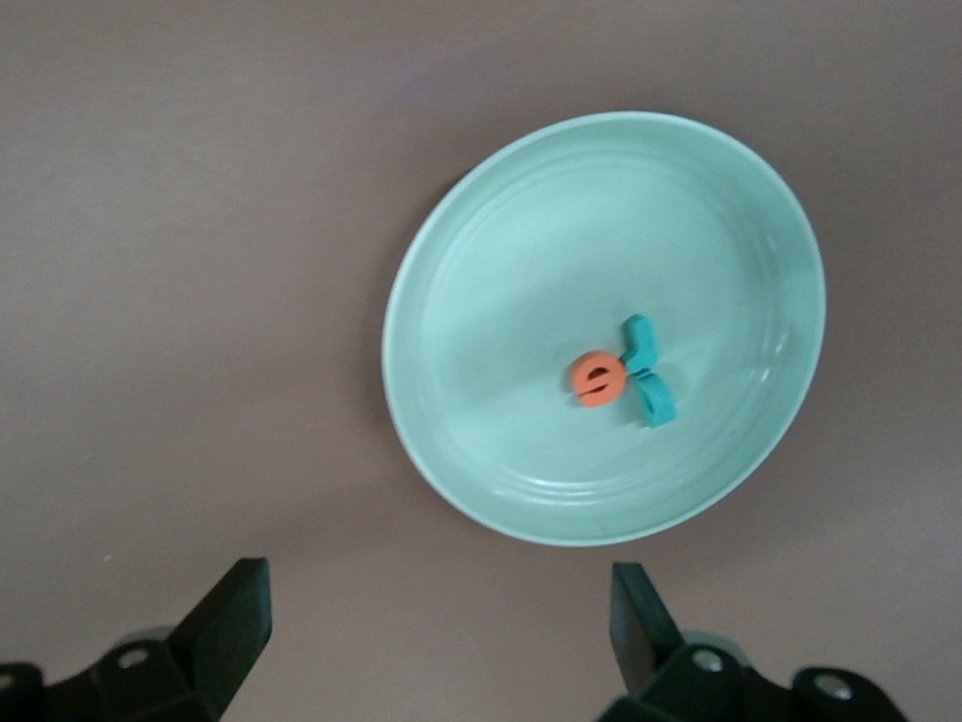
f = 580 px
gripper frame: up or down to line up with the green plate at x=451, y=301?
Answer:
up
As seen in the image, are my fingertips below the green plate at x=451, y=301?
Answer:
yes
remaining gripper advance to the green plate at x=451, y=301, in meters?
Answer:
0.101 meters
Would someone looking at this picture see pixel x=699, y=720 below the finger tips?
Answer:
yes
